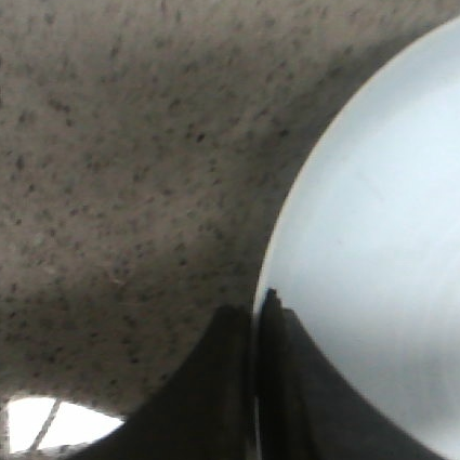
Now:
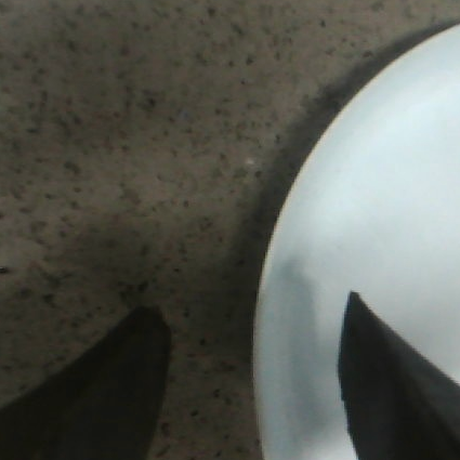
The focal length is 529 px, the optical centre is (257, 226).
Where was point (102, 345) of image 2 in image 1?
on the gripper
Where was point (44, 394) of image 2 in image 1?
on the gripper
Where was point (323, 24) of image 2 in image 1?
out of view
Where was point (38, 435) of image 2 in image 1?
on the gripper
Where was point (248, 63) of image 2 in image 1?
out of view
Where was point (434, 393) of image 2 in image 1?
on the gripper
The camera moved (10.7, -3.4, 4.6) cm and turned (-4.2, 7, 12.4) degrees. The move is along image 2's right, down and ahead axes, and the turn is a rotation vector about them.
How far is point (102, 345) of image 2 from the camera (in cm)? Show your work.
Same point in image 1: it moves with the camera, so can't triangulate
Estimated depth ≈ 10.1 cm
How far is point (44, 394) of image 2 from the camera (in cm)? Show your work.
Same point in image 1: it moves with the camera, so can't triangulate
Estimated depth ≈ 8.3 cm
